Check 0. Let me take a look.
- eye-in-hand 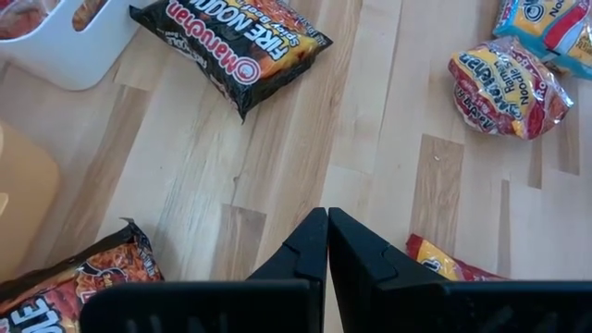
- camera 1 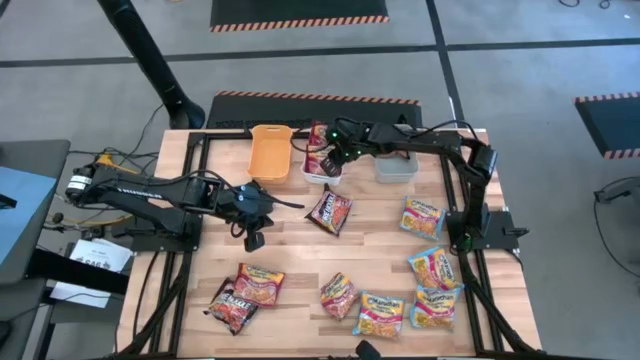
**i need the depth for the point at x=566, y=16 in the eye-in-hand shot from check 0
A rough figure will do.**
Roughly 31 centimeters.

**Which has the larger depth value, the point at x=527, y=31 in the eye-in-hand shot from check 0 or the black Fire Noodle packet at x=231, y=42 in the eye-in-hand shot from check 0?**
The point at x=527, y=31 in the eye-in-hand shot from check 0.

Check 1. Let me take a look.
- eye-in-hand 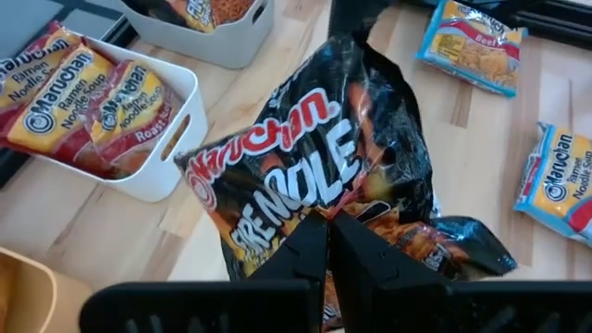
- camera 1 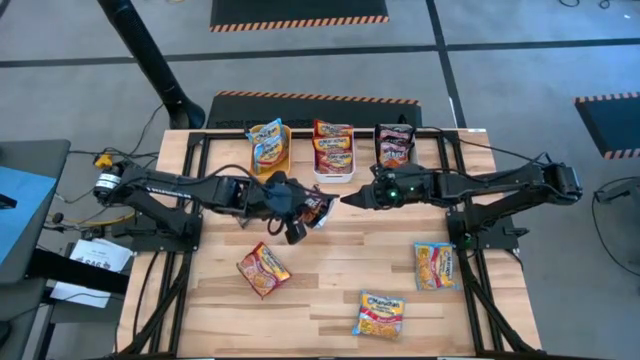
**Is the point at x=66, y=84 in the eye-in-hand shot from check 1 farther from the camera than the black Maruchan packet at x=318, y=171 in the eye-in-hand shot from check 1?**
Yes.

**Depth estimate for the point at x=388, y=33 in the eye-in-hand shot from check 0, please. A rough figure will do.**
Roughly 33 centimeters.

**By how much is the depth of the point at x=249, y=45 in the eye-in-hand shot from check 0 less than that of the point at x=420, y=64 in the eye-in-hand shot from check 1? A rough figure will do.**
19 centimeters.

